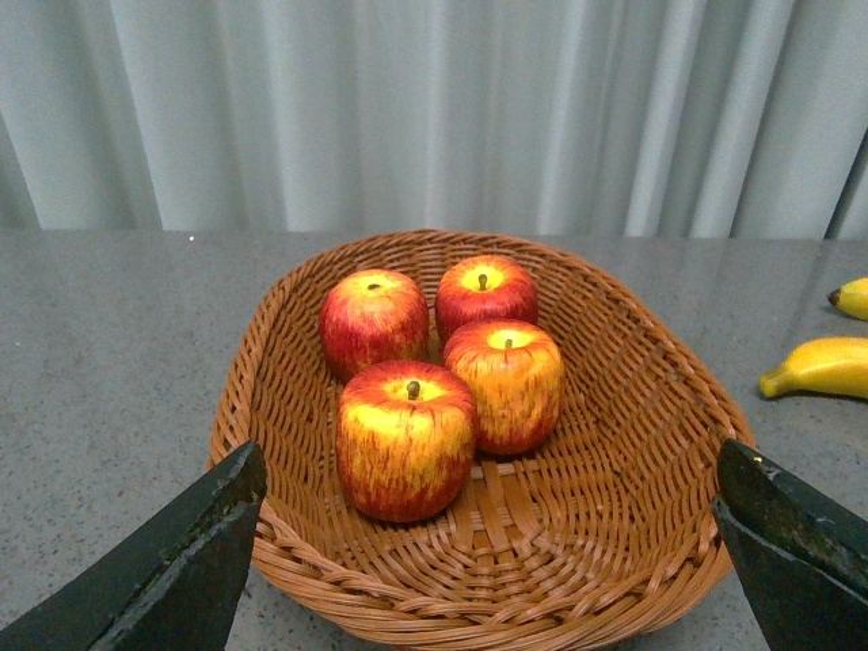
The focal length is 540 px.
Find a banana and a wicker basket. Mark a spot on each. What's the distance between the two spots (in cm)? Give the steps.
Banana: at (830, 365), depth ~ 36.0 cm
Wicker basket: at (579, 543), depth ~ 24.7 cm
Difference in the image plane ~ 21.3 cm
Depth difference = 36.0 - 24.7 = 11.3 cm
Straight-line distance = sqrt(difference in the image plane**2 + depth difference**2) = sqrt(21.3**2 + 11.3**2) = 24.1 cm
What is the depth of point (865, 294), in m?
0.459
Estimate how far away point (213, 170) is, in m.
0.638
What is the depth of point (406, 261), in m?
0.437
